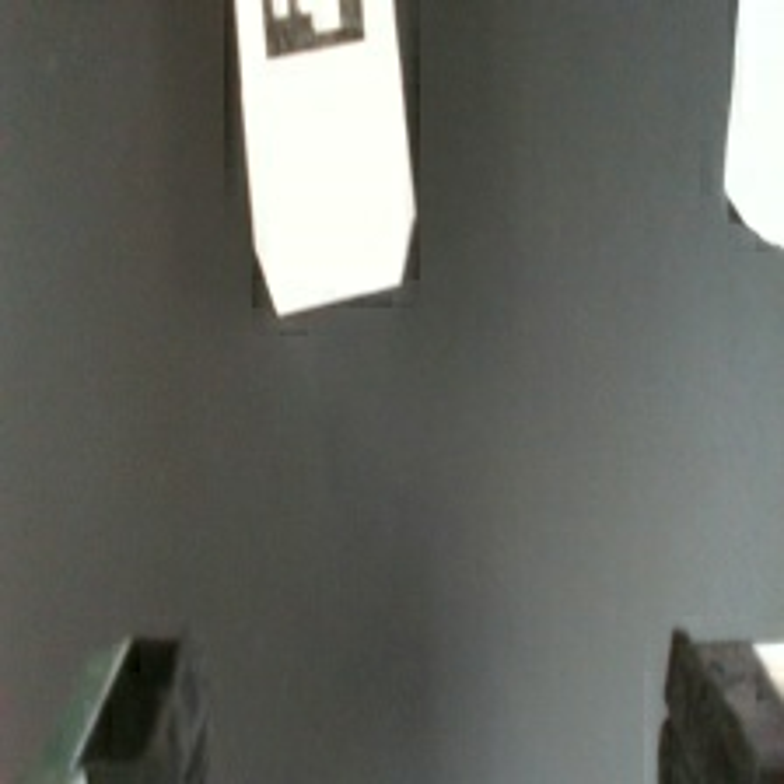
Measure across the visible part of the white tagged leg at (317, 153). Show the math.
True span: about 3.1 cm
Endpoints: (246, 158), (410, 147)
Span in the image = sqrt((410 - 246)^2 + (158 - 147)^2) = 164 px
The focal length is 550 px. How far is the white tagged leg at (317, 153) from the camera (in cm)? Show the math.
Distance from the camera = focal length * true span / span in the image = 550 * 3.1 / 164 = 10.4 cm
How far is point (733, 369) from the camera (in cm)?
13.9
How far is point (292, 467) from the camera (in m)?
0.128
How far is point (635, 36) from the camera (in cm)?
14.5
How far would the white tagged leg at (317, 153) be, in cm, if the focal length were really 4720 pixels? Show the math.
Distance from the camera = focal length * true span / span in the image = 4720 * 3.1 / 164 = 89.2 cm
